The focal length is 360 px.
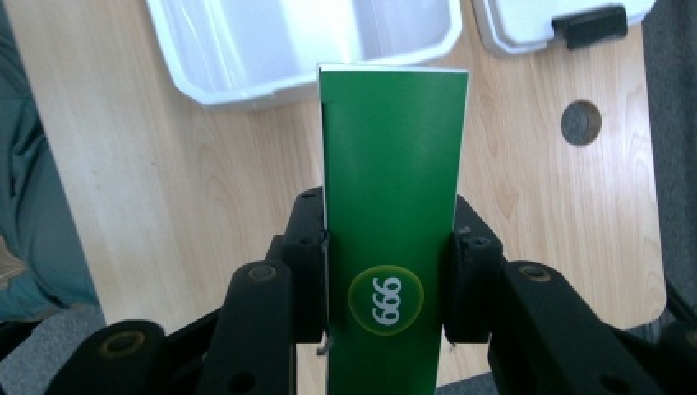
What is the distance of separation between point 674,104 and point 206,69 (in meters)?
1.320

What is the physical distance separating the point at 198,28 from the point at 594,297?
0.502 m

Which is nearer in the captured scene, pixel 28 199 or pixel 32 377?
pixel 28 199

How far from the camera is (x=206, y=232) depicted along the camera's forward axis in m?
0.338

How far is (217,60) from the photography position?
0.319m

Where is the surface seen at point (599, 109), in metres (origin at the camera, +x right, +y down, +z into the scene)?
(0.270, -0.094, 0.381)

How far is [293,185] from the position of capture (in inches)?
13.56

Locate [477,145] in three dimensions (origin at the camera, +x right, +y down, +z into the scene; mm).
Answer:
(133, -53, 367)

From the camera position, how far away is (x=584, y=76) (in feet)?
1.228

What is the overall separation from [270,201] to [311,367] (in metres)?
0.178

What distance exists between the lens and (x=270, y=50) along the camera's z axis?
326 mm

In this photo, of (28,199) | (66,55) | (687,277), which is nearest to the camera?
(66,55)

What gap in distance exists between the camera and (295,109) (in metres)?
0.337

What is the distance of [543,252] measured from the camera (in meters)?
0.392

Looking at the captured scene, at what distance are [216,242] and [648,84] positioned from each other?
4.157 ft

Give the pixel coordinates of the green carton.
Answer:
(392, 247)

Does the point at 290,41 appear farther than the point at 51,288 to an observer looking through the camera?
No

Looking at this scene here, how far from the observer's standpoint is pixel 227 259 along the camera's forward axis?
34.4cm
